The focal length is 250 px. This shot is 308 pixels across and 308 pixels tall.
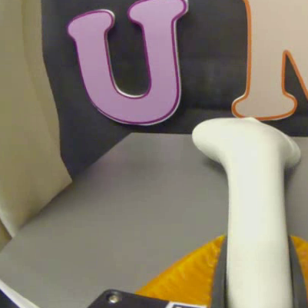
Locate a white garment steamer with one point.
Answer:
(254,217)

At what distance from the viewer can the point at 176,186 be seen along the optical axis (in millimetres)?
260

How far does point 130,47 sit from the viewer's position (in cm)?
44.0

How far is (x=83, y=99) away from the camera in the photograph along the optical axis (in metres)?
0.546

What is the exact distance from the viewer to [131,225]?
0.705 feet

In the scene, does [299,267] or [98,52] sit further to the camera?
[98,52]

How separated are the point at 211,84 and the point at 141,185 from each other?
246mm

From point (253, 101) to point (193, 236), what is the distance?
1.010 ft

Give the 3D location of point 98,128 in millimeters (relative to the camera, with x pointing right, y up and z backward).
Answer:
(-132, 62, -568)

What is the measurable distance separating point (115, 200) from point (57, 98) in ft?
1.401

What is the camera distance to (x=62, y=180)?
0.288 metres

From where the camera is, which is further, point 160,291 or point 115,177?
point 115,177

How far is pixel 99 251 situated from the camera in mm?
191

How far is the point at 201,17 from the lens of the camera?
1.174ft

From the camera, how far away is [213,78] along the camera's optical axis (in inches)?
15.89

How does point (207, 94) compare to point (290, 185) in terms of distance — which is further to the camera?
point (207, 94)

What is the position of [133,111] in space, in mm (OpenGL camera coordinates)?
(-45, 94, -503)

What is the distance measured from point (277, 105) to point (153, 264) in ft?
1.163
